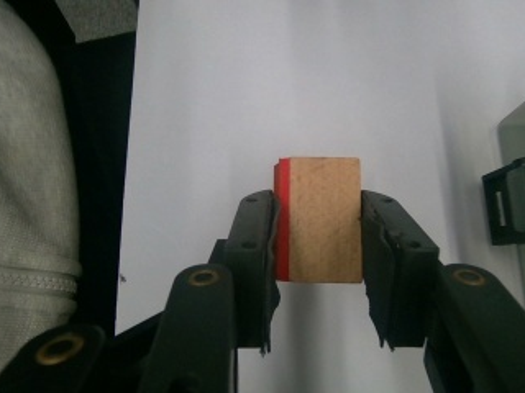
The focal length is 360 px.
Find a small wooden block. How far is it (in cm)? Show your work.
Location: (320, 216)
Endpoints: (317, 157), (319, 281)
Size in the image = √((319 − 317)² + (281 − 157)²) = 124 px
True size ≈ 3.0 cm
Depth = focal length × true size ÷ size in the image = 360 × 3.0 ÷ 124 = 8.7 cm
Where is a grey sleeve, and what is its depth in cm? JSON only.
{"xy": [5, 164], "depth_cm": 18.5}
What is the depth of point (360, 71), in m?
0.15
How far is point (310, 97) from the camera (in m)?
0.15
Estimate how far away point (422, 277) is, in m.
0.07
